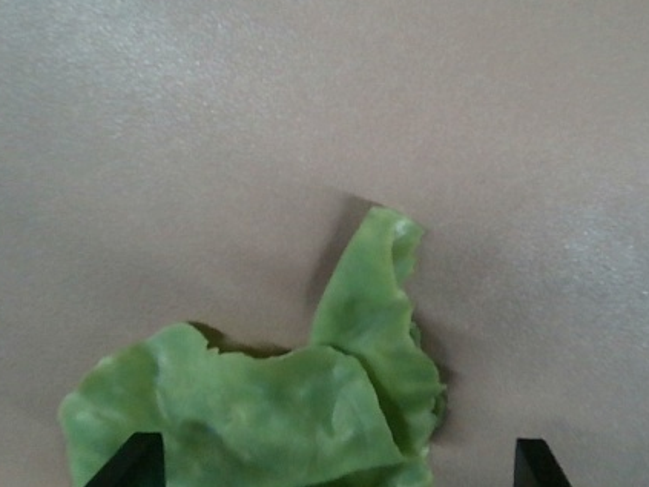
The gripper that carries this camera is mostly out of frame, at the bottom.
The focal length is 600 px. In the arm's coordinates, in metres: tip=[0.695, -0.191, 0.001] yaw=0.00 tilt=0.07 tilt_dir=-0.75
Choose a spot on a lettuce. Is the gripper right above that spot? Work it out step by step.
Lettuce: pixel (273, 467)
Where the gripper would land: (340, 466)
Error right in the image ≈ -0.017 m
Error up in the image ≈ 0.004 m
Image right, in the arm's axes = (cos(yaw), sin(yaw)) = (cos(0.00), sin(0.00)) = (1.000, 0.000)
Image up, in the arm's axes = (-sin(yaw), cos(yaw)) = (0.000, 1.000)
Move = error right × image right + error up × image up = -0.017 × (1.000, 0.000) + 0.004 × (0.000, 1.000) = (-0.017, 0.004) m
New position = tip + move = (0.695, -0.191) + (-0.017, 0.004) = (0.678, -0.187) m
Length of the move = √((-0.017)² + 0.004²) = 0.017 m
Lined up (within 0.02 m)? 0.017 < 0.02, so yes
